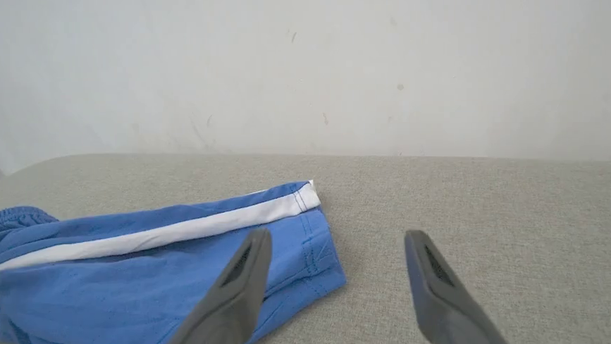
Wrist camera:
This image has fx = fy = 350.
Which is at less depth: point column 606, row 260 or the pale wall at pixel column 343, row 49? point column 606, row 260
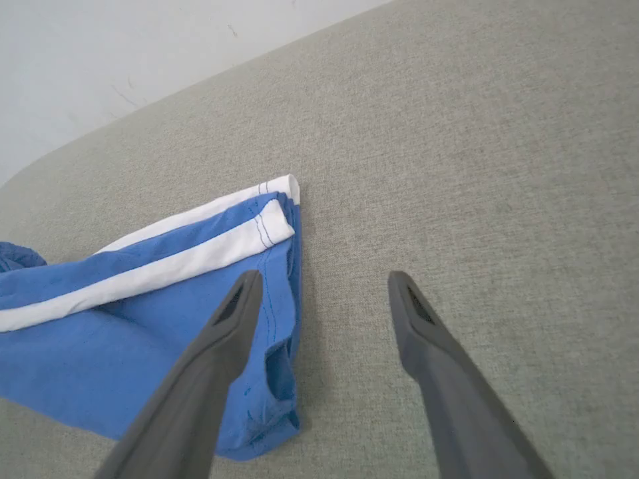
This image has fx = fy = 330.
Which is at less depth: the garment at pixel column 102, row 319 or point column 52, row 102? garment at pixel column 102, row 319
